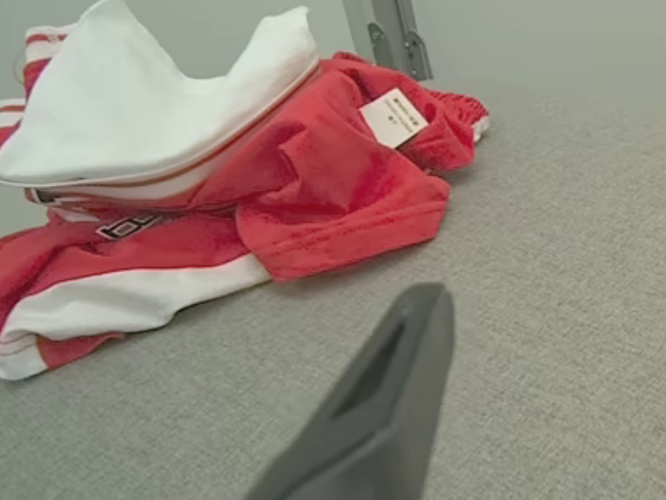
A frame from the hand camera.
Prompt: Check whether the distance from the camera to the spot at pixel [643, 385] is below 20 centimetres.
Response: no

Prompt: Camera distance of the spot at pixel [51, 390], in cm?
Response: 40.2 centimetres

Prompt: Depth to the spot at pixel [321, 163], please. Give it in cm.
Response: 38.5 centimetres

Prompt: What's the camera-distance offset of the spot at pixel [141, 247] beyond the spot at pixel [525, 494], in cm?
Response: 15.6 centimetres

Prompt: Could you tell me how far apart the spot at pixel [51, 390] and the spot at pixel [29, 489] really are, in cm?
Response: 5.6 centimetres

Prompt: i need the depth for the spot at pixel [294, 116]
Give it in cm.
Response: 39.1 centimetres

